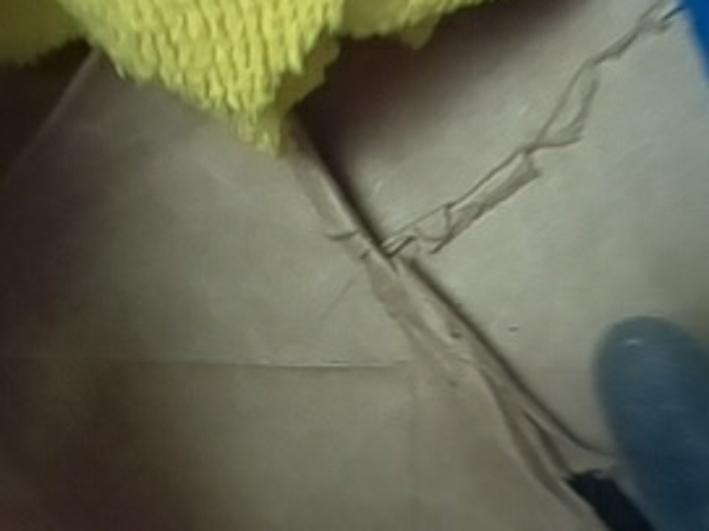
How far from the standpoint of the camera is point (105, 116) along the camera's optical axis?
0.507 ft

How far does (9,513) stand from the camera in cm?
16.6

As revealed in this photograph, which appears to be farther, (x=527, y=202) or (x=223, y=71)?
(x=527, y=202)

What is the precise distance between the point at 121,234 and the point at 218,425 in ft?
0.120

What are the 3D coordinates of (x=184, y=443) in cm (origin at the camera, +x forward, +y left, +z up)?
(15.7, 3.1, -3.1)

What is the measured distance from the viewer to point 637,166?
13.3 centimetres

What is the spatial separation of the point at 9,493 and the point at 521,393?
0.329ft

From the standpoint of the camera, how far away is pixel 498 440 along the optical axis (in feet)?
0.453

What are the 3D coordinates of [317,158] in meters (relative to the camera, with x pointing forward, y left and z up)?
(0.143, 0.006, 0.017)

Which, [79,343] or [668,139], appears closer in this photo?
[668,139]

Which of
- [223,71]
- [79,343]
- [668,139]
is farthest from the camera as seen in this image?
[79,343]

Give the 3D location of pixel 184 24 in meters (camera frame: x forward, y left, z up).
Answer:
(0.103, 0.019, 0.026)

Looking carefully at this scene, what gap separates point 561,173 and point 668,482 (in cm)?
5.4

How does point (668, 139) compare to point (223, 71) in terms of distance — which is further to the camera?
point (668, 139)

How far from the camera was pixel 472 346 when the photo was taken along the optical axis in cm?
13.5

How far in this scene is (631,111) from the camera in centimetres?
13.3

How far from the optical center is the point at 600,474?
0.433 feet

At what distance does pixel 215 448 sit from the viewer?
155 millimetres

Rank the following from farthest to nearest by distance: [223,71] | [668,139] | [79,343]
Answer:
[79,343], [668,139], [223,71]

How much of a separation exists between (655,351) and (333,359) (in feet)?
0.200

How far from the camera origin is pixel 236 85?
10.7 cm
